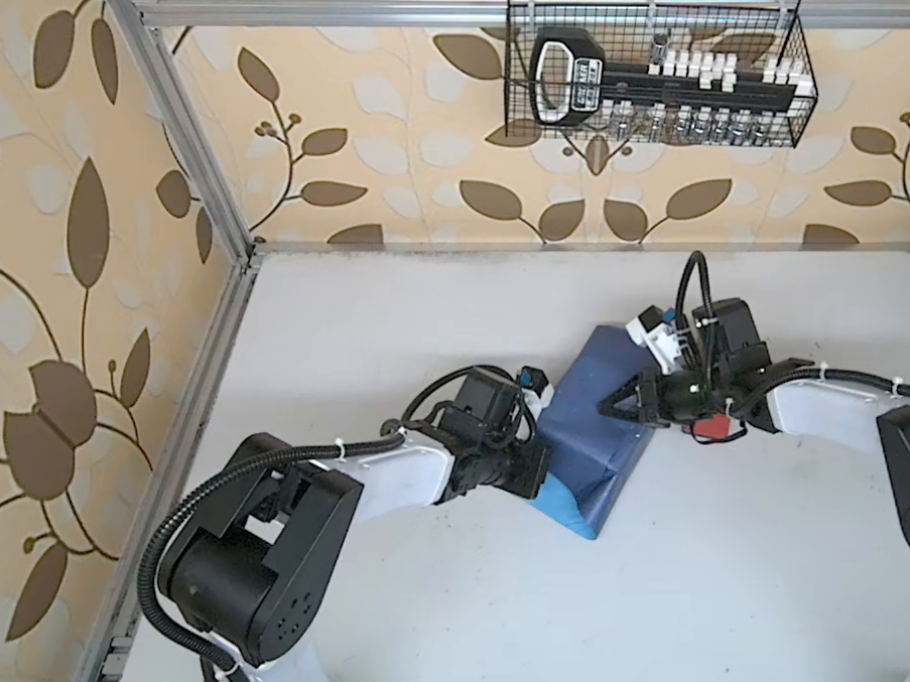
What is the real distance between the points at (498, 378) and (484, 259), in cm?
47.8
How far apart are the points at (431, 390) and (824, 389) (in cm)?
44.6
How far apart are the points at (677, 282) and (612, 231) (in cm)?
37.4
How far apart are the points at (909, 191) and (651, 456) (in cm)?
61.2
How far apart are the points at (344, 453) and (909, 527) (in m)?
0.42
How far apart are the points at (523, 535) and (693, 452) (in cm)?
24.9
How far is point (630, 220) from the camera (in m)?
1.22
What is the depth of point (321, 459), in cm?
54.5
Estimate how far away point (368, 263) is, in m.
1.22
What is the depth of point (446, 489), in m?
0.69
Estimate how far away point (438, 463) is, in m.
0.67
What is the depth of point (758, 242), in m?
1.26
